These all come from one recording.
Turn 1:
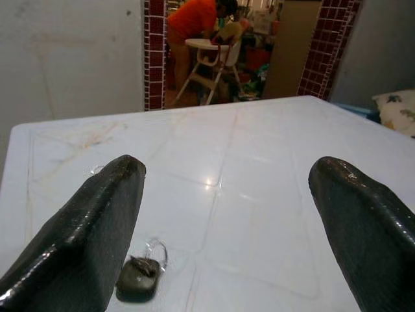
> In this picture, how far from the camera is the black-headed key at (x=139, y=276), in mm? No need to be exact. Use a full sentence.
In this image, the depth of the black-headed key at (x=139, y=276) is roughly 220 mm.
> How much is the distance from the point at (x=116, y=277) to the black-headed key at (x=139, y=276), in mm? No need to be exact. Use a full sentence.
The vector from the point at (x=116, y=277) to the black-headed key at (x=139, y=276) has a length of 163 mm.
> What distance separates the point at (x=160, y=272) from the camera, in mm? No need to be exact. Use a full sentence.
The distance between the lens and the point at (x=160, y=272) is 233 mm.
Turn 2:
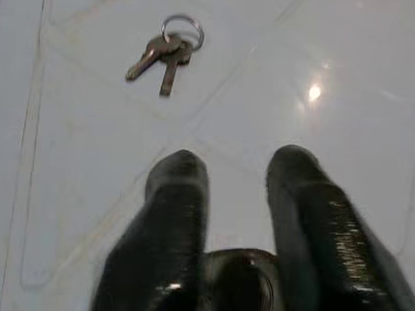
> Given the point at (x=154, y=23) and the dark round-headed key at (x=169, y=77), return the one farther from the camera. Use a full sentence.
Of the point at (x=154, y=23) and the dark round-headed key at (x=169, y=77), the more remote from the camera is the point at (x=154, y=23).
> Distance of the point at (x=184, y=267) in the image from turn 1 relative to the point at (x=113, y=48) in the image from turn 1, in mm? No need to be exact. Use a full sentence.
The segment joining the point at (x=113, y=48) in the image from turn 1 and the point at (x=184, y=267) in the image from turn 1 has a length of 817 mm.
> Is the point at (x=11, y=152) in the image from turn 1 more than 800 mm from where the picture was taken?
Nope
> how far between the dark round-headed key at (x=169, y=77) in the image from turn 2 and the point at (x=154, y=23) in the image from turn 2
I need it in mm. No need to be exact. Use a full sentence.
Measured in 3D, the distance from the dark round-headed key at (x=169, y=77) in the image from turn 2 to the point at (x=154, y=23) in the image from turn 2 is 63 mm.
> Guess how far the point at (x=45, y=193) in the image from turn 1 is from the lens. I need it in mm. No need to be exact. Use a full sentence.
Measured from the camera, the point at (x=45, y=193) in the image from turn 1 is 314 mm away.
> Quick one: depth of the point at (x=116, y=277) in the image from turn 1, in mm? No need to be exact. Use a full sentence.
From the look of it, the point at (x=116, y=277) in the image from turn 1 is 76 mm from the camera.
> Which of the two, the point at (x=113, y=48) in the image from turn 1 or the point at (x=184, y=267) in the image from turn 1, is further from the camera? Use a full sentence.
Given the point at (x=113, y=48) in the image from turn 1 and the point at (x=184, y=267) in the image from turn 1, the farther one from the lens is the point at (x=113, y=48) in the image from turn 1.
